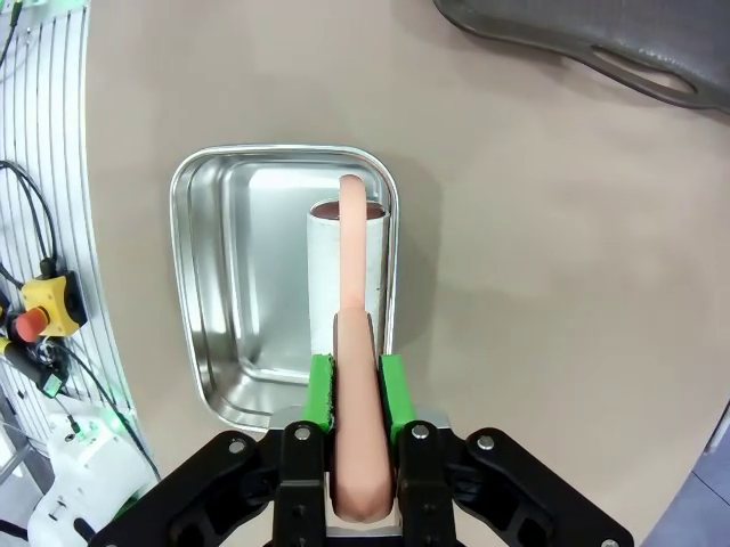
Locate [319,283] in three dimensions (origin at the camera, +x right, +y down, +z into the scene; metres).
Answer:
(-0.024, 0.001, 0.207)

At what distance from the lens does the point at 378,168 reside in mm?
195

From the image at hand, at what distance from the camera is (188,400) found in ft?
1.095

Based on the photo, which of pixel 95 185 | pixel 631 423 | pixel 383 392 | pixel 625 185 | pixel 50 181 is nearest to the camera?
pixel 383 392

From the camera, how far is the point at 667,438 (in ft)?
1.001

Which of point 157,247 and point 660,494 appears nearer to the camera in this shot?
point 157,247

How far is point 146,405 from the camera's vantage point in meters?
0.344

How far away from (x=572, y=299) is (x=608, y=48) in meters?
0.174

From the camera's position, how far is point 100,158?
0.870ft

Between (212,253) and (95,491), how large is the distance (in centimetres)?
50.1

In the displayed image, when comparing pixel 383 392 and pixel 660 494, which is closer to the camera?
pixel 383 392

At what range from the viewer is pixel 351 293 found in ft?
0.564

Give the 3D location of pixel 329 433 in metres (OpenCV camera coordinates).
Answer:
(-0.011, 0.044, 0.114)

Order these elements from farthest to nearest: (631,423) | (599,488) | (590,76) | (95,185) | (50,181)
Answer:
(50,181) → (599,488) → (631,423) → (95,185) → (590,76)

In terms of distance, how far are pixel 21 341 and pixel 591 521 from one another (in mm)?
765

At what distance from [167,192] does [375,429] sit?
238 millimetres

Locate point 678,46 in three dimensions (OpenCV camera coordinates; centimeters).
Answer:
(21.3, -16.1, 19.1)

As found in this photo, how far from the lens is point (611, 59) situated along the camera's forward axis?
0.206m

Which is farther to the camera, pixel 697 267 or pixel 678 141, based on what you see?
pixel 697 267

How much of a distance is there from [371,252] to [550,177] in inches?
5.29

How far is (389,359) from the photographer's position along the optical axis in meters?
0.143

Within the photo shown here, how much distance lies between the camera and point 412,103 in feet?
0.773

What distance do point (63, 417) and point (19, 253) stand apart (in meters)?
0.293
